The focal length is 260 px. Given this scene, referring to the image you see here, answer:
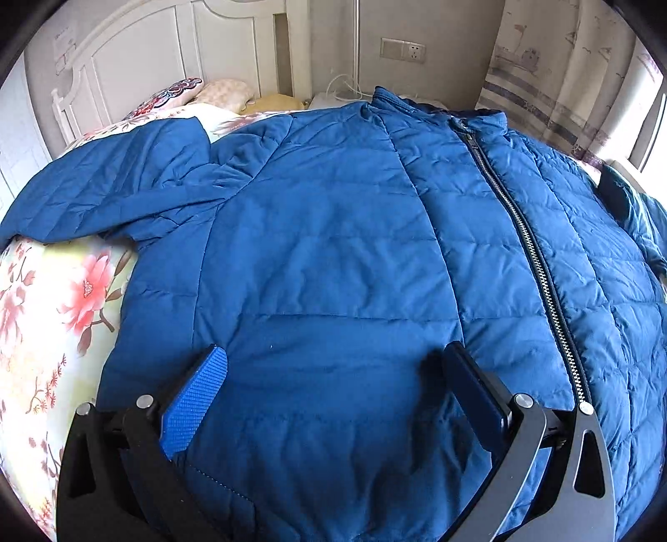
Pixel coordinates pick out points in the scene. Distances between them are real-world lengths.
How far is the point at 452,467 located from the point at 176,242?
7.03 inches

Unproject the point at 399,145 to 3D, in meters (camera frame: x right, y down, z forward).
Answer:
(0.056, -0.113, 0.198)

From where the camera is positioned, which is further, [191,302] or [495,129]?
[495,129]

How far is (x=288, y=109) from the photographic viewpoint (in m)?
0.682

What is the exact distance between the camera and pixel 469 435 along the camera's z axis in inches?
3.15

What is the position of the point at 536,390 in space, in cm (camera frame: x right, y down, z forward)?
(9.3, 5.2, 8.2)

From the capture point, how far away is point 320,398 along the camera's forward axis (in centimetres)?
9.1

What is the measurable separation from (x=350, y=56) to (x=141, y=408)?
105.0 cm

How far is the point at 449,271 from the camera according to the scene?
0.125 meters

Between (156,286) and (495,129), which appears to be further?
(495,129)

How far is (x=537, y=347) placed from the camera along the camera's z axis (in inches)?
3.74

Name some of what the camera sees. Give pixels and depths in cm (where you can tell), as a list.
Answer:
- blue quilted jacket (334, 259): 13.0 cm
- floral quilt (46, 317)
- curtain (555, 71)
- zipper (530, 250): 13.4 cm
- white headboard (167, 58)

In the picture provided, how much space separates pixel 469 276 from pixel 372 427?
3.50 inches

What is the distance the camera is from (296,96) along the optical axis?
2.578 ft

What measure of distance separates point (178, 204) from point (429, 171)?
0.594ft

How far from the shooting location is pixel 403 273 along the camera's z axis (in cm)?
12.4

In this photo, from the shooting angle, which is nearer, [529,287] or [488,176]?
[529,287]

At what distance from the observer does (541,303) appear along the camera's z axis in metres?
0.112
